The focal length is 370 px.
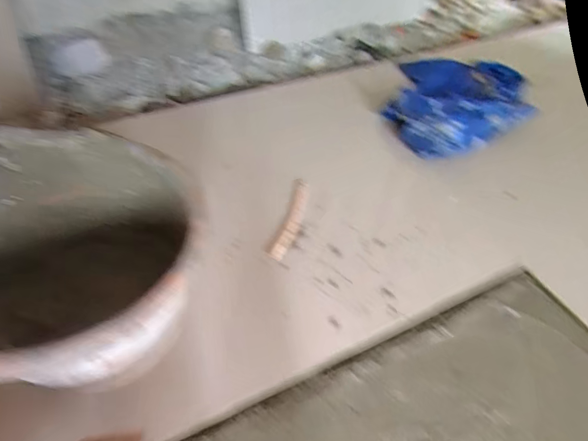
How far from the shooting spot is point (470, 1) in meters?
1.210

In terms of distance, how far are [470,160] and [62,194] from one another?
2.180ft

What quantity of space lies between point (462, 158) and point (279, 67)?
0.559 meters

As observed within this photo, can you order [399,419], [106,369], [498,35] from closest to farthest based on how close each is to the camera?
[106,369]
[399,419]
[498,35]

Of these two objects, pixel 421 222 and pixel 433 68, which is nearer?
pixel 421 222

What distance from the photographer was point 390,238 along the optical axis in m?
0.579

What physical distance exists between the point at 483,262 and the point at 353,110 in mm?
460

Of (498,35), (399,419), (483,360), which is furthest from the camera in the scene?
(498,35)

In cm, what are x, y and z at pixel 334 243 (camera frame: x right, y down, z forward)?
(6.2, 3.6, 56.8)

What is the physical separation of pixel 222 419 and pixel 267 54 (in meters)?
0.846

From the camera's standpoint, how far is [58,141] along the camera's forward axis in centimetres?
39.1

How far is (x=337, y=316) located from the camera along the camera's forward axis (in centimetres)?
49.5

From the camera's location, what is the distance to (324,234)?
0.577 metres

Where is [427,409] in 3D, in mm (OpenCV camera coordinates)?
(155, 219, 430)

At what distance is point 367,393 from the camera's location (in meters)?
0.438

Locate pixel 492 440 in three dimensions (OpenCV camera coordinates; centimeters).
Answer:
(22.1, 24.5, 41.4)

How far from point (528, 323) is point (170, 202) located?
1.646 ft

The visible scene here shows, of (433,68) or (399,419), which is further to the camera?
(433,68)

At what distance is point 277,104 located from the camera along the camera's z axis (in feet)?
2.778

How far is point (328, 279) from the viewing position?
0.527m

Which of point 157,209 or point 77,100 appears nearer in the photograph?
point 157,209

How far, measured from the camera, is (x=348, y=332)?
1.584ft

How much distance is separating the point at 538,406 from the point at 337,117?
25.82 inches
